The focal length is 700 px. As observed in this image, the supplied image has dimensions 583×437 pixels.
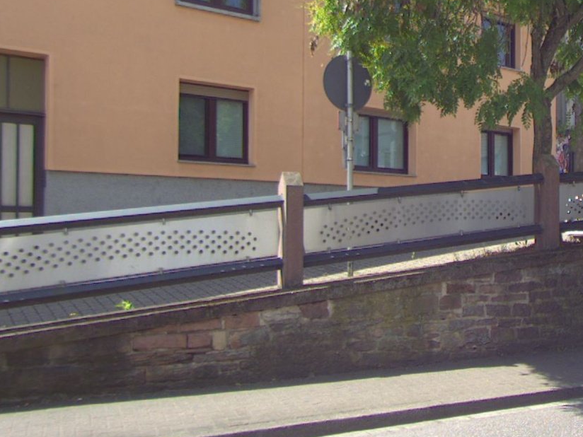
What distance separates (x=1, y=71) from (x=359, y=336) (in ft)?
24.0

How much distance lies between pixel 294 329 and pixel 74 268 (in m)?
1.97

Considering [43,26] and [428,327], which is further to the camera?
[43,26]

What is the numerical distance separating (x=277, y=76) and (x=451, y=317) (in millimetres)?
7063

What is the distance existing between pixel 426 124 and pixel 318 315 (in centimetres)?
893

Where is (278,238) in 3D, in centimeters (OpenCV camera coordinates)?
(-11, 19, 707)

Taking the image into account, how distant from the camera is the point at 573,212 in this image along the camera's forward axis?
32.5ft

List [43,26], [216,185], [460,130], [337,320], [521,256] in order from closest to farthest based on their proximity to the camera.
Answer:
[337,320]
[521,256]
[43,26]
[216,185]
[460,130]

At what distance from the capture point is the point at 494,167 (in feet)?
54.0

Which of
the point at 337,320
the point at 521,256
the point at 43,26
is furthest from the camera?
the point at 43,26

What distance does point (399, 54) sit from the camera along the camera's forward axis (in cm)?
723

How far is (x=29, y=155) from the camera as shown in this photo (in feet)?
37.9

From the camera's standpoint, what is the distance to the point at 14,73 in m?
11.5

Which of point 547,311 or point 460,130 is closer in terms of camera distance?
point 547,311

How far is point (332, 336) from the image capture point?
6.85m

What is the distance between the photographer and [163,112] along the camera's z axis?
40.0 ft

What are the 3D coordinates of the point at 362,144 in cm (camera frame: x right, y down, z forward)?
(149, -147, 1446)

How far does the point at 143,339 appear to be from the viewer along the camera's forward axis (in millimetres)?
6395

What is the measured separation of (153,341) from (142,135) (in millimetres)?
6212

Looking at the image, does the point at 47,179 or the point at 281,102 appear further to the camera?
the point at 281,102

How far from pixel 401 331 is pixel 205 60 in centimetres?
703

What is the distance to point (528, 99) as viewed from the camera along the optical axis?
22.7ft

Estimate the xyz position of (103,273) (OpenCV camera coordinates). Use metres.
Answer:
(-1.60, 0.47, 6.68)
